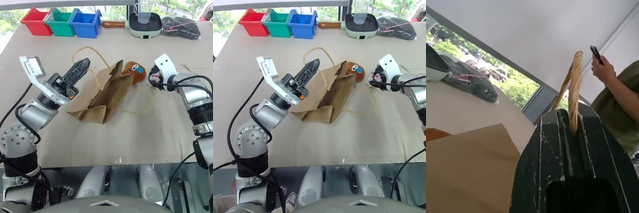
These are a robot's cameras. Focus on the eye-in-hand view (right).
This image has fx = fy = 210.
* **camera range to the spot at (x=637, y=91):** 0.953 m
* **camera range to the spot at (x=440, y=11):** 0.778 m
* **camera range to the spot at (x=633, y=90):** 0.964 m
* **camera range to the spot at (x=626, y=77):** 1.016 m
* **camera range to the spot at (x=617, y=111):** 0.958 m
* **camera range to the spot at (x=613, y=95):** 0.948 m
